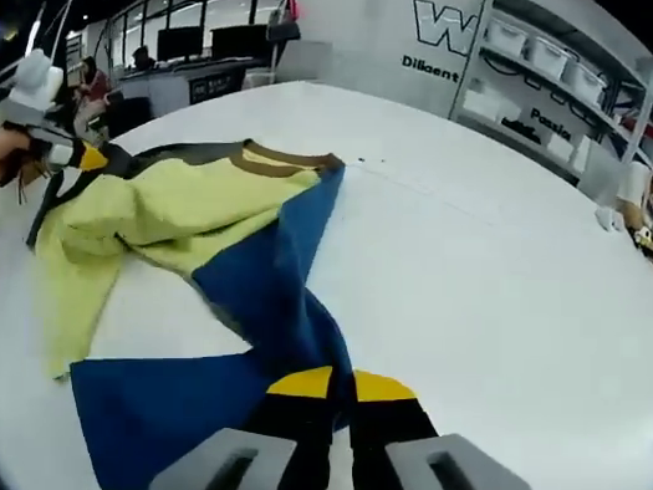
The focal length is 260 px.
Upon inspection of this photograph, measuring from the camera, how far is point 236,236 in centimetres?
20.3

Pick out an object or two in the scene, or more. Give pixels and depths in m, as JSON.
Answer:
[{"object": "collar", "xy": [285, 161], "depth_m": 0.310}]

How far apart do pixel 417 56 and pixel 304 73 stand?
104.6cm

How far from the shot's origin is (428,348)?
15.8 centimetres

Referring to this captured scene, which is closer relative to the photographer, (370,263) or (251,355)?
(251,355)

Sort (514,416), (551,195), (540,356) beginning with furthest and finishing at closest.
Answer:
(551,195), (540,356), (514,416)

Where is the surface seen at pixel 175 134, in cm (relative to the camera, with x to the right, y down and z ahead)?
(-26.5, -19.3, 37.6)

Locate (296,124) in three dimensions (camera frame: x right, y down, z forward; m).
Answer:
(-0.056, -0.219, 0.441)

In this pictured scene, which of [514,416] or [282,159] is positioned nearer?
[514,416]

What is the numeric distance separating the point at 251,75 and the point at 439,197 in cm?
211.6

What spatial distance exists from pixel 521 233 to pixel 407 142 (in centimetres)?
26.8

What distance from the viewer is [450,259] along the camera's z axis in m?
0.226

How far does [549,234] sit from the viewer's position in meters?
0.304

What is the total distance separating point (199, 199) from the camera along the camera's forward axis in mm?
222

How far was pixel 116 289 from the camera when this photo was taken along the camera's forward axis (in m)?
0.150

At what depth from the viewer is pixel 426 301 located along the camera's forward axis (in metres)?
0.187

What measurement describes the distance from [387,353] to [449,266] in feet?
0.361

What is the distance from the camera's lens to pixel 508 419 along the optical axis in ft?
0.381
